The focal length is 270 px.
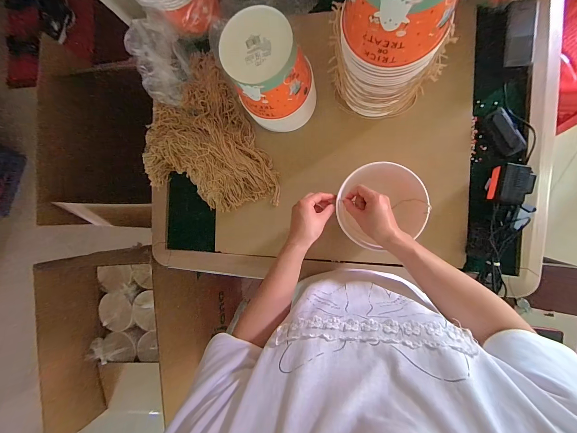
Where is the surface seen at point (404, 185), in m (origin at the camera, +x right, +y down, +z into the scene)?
(0.266, -0.072, 0.610)

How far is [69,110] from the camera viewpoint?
1.151 metres

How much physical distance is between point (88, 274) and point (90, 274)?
11mm

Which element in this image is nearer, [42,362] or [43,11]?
[42,362]

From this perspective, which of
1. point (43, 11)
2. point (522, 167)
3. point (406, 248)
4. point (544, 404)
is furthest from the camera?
point (43, 11)

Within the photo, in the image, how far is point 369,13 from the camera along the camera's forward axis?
0.340 m

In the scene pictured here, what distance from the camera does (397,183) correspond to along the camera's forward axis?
24.45 inches

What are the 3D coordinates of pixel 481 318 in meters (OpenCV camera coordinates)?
(0.274, 0.145, 0.379)

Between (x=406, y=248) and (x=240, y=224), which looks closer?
(x=406, y=248)

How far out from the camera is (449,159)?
1.976 ft

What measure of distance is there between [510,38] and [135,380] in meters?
1.741

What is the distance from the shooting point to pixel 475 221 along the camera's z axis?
22.70 inches

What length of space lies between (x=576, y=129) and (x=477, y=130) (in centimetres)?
107.8

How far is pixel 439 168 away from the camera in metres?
0.608

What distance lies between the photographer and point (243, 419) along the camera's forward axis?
0.248 metres

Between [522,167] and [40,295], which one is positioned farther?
[40,295]

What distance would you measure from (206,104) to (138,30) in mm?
262

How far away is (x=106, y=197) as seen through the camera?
1.435m

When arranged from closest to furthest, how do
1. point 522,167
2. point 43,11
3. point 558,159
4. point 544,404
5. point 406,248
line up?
1. point 544,404
2. point 406,248
3. point 522,167
4. point 558,159
5. point 43,11

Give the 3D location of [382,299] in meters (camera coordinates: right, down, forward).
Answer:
(0.148, 0.131, 0.419)

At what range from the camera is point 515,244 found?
56.8 cm

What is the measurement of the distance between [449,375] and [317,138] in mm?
537

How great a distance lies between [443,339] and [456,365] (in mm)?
33
